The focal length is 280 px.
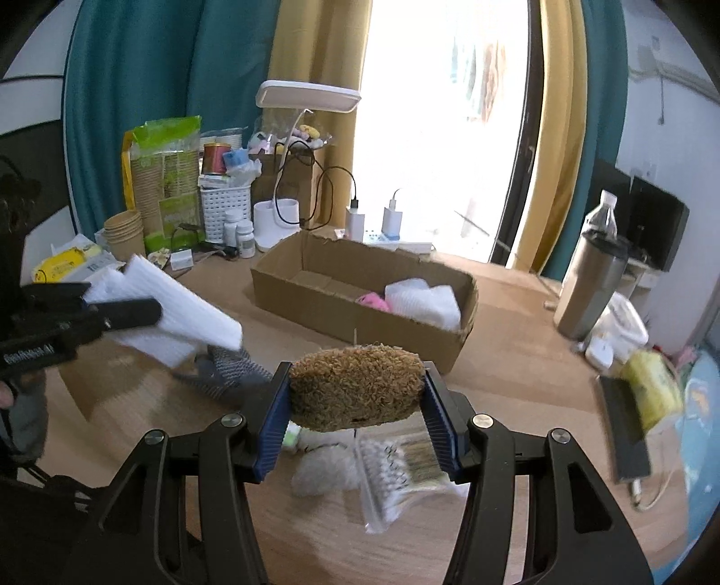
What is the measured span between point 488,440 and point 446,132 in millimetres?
1872

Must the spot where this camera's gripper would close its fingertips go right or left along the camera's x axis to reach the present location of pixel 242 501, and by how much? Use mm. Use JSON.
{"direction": "left", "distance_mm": 29}

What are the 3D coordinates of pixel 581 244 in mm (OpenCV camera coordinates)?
(326, -72, 297)

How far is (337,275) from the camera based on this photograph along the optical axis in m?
0.420

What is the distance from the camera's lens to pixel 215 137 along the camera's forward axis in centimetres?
56.0

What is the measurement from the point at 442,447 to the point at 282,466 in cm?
17.2

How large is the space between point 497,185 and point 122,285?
162.8 centimetres

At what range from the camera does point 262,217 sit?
0.494 metres

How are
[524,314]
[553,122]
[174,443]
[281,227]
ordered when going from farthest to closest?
[553,122] → [281,227] → [524,314] → [174,443]

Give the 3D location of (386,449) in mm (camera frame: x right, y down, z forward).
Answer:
(23, 116, 184)

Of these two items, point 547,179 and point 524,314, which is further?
point 547,179

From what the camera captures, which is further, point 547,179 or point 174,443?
point 547,179

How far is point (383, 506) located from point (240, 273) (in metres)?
0.392

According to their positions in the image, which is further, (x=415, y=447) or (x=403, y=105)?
(x=403, y=105)

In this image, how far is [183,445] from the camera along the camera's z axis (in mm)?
66

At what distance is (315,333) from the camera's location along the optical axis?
13.05 inches

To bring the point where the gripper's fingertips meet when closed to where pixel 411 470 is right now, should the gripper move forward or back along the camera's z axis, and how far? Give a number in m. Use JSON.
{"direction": "forward", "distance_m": 0.038}

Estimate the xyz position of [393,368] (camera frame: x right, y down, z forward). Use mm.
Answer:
(14, 28, 100)

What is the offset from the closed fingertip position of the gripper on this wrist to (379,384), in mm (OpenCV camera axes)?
(8, -4, -33)

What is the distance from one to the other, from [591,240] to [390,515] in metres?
0.400

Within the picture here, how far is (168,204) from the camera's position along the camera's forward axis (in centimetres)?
40.9

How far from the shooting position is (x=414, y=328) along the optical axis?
260 millimetres

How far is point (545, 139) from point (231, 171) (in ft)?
3.229

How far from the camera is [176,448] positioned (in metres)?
0.063

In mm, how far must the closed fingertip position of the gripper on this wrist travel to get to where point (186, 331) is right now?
122

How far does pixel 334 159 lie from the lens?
0.605m

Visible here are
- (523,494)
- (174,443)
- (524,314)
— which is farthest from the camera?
(524,314)
